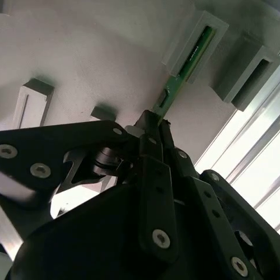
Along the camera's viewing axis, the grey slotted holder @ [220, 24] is 11.4cm out.
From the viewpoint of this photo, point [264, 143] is 18.3cm away.
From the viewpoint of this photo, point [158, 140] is 12.8cm away.
